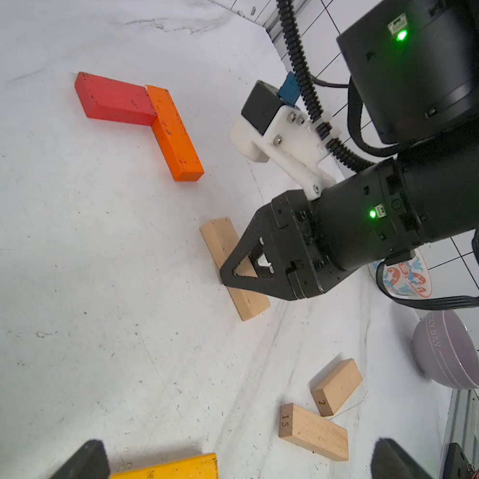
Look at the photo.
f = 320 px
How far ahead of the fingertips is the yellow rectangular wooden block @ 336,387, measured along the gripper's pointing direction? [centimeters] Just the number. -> 17.4
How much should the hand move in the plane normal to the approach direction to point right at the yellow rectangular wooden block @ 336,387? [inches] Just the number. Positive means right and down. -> [4.0, 6.0]
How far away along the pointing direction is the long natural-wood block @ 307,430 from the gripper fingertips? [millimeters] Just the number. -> 122
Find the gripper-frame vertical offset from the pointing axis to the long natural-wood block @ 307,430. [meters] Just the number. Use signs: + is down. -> 0.145
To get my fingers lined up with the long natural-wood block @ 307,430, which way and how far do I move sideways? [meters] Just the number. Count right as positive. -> 0.063
